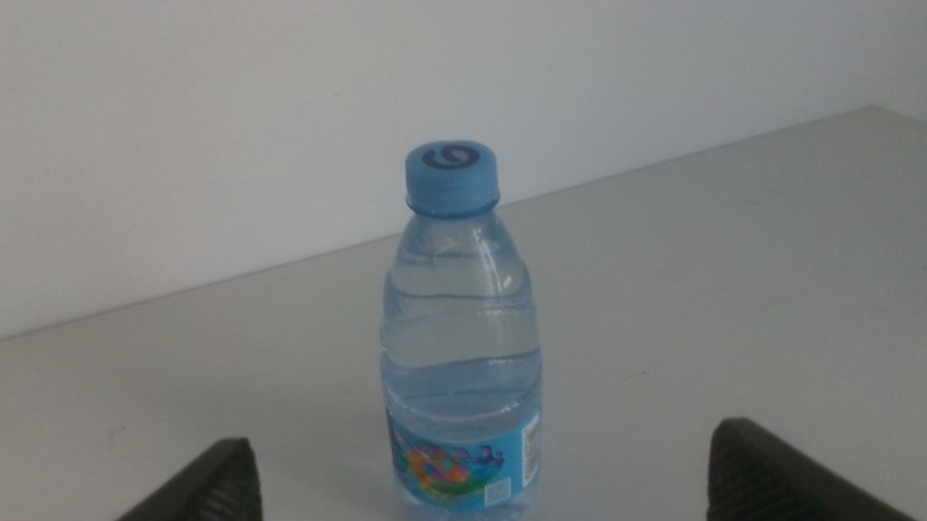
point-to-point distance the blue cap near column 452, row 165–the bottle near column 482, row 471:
120 millimetres
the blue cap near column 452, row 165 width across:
29 millimetres
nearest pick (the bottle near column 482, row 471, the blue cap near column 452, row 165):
The blue cap
